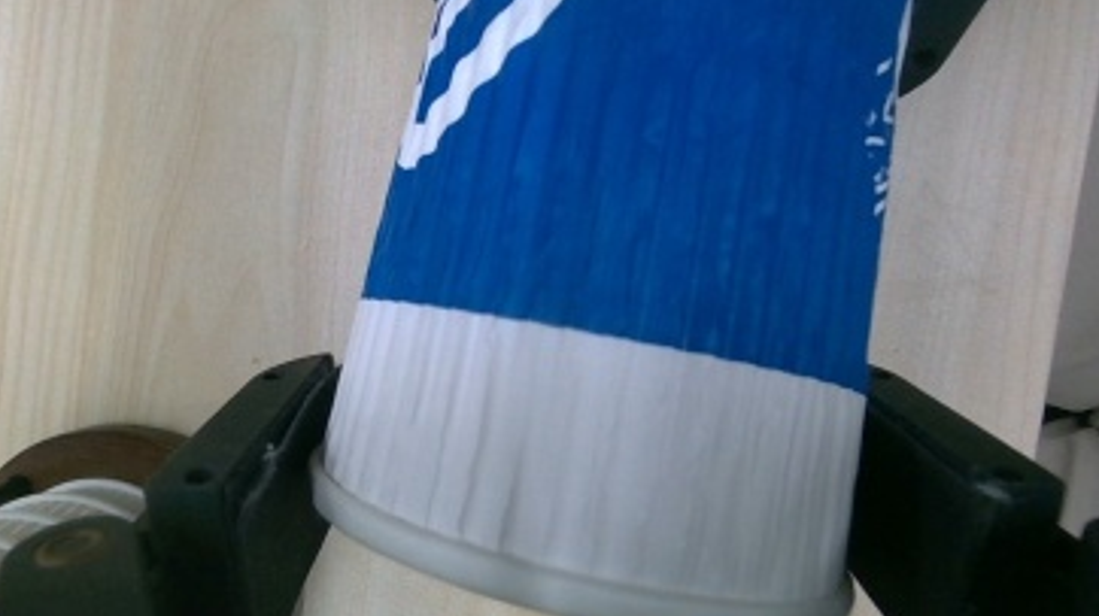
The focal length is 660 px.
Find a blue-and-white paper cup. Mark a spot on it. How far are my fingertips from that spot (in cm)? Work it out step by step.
Where the fingertips would meet: pixel (560, 396), depth: about 11.4 cm
Blue-and-white paper cup: pixel (596, 435), depth: about 5.9 cm
Ahead = object depth - fingertip depth = 5.9 - 11.4 = -5.5 cm
Right of the fingertips: about -0.1 cm
Down from the fingertips: about 0.0 cm
Straight-line distance = sqrt(ahead^2 + right^2 + down^2) = sqrt((-5.5)^2 + (-0.1)^2 + 0.0^2) = 5.5 cm
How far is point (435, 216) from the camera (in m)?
0.064
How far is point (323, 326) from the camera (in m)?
0.204
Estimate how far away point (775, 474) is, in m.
0.062
